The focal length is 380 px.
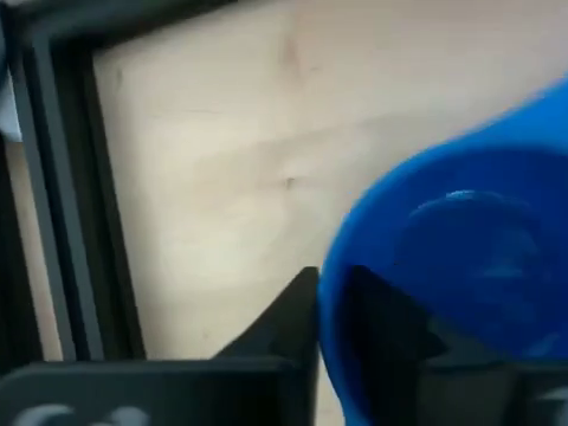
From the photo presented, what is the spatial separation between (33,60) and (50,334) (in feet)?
0.364

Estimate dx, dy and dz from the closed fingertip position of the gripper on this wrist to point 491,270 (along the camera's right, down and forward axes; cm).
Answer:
(4.9, -0.3, 0.5)

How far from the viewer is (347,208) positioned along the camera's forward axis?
13.2 cm

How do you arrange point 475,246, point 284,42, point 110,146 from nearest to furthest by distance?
point 475,246 → point 284,42 → point 110,146

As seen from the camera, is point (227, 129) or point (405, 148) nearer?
point (405, 148)

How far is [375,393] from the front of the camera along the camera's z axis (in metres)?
0.082

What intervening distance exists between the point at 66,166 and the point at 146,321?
6.8 cm

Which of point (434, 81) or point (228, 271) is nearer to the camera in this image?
point (434, 81)

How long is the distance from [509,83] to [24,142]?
0.177 meters

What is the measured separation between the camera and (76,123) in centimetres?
15.6

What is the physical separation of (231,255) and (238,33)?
0.083m

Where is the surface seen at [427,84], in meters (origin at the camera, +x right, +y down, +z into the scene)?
(0.047, -0.042, 0.123)

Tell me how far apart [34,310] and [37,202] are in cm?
4.7

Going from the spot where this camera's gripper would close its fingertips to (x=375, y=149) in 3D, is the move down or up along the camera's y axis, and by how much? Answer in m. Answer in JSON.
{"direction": "up", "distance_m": 0.042}

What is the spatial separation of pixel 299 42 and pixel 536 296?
0.114 m

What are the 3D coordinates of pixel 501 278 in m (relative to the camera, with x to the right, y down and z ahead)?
(0.066, 0.020, 0.113)

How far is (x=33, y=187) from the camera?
154 millimetres

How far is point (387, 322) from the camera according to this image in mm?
73

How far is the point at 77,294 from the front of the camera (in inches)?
5.96

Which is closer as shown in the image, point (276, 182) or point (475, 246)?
point (475, 246)

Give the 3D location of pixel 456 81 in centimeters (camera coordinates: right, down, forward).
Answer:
(5.5, -4.2, 12.1)

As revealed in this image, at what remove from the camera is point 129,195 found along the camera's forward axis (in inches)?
6.31

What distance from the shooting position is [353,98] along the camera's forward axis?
13.1cm

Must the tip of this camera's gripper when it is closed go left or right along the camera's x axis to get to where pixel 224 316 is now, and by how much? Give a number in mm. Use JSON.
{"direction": "left", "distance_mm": 37}

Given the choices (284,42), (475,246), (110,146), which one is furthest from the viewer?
(110,146)

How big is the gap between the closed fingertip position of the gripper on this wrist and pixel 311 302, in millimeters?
29

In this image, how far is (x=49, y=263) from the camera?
0.152 metres
